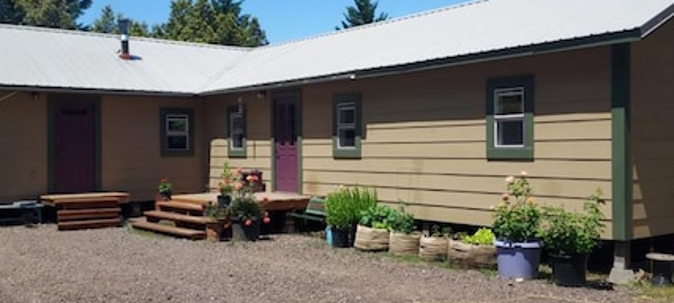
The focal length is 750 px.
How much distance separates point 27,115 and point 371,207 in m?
7.62

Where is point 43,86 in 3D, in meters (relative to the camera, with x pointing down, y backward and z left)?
(-1.25, -14.54, 5.58)

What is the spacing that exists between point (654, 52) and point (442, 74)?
3079 mm

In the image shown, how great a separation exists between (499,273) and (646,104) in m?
2.79

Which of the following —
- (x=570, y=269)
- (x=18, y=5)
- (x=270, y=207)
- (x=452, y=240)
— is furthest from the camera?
(x=18, y=5)

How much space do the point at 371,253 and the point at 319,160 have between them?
3.19 meters

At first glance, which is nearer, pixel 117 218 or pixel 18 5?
pixel 117 218

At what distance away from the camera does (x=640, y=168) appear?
29.9ft

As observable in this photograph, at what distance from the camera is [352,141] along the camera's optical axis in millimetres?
13210

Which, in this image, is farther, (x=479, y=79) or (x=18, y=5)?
(x=18, y=5)

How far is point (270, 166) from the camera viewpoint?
15.1 meters

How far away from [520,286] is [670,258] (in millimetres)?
1870

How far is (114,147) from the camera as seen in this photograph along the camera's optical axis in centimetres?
1602

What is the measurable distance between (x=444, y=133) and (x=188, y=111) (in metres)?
7.73

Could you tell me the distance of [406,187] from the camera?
12.0 m

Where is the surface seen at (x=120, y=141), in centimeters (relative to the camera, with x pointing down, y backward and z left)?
(-22, -1611, 457)

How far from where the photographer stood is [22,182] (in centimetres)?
1499

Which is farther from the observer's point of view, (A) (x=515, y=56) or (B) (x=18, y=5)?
(B) (x=18, y=5)

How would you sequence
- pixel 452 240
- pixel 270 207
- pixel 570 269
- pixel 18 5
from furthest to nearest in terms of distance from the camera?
pixel 18 5 > pixel 270 207 > pixel 452 240 > pixel 570 269

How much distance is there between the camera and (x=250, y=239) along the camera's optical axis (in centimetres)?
1229

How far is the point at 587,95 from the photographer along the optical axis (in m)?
9.27

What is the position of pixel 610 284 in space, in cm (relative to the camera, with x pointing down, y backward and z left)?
(157, -874, -321)

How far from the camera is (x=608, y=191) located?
9.01m
